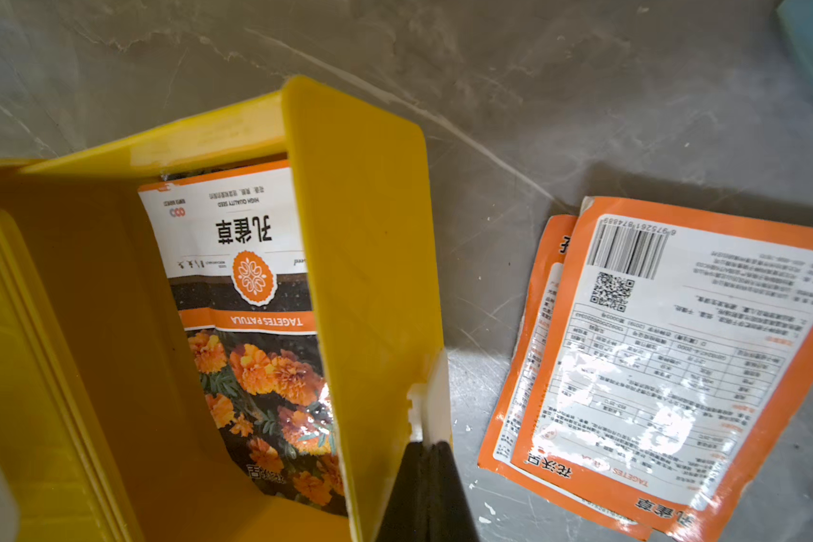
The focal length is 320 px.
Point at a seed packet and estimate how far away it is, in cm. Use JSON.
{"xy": [706, 306], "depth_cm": 15.1}
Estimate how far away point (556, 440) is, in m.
0.20
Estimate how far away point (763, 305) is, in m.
0.14
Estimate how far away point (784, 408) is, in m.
0.15
